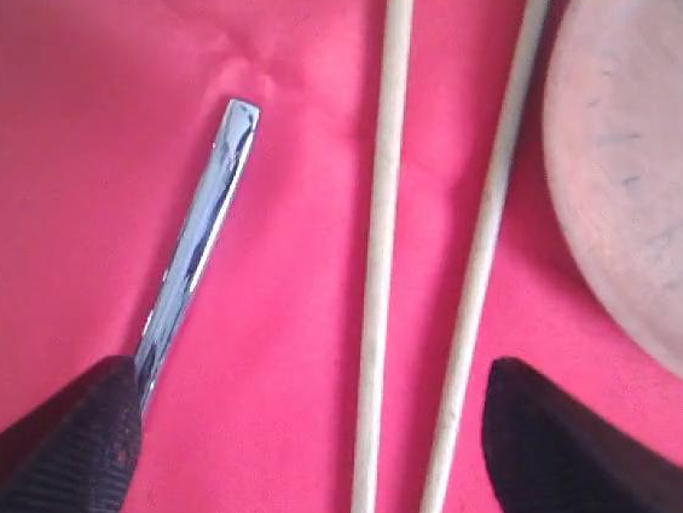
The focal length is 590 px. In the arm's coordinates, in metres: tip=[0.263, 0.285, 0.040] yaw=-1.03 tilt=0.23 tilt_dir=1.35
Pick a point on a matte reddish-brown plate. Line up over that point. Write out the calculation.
Matte reddish-brown plate: pixel (638, 161)
Spot straight below the gripper: (342, 315)
Offset right in the image ≈ 0.073 m
Offset up in the image ≈ 0.047 m
Image right, in the arm's axes = (cos(yaw), sin(yaw)) = (cos(-1.03), sin(-1.03)) = (0.515, -0.857)
Image up, in the arm's axes = (-sin(yaw), cos(yaw)) = (0.857, 0.515)
Move = offset right × image right + offset up × image up = 0.073 × (0.515, -0.857) + 0.047 × (0.857, 0.515) = (0.078, -0.038) m
Goal = tip + move = (0.263, 0.285) + (0.078, -0.038) = (0.341, 0.247) m
Length of the move = √(0.078² + (-0.038)²) = 0.087 m
Lined up before the move (within 0.02 m)? 0.087 ≥ 0.02, so no
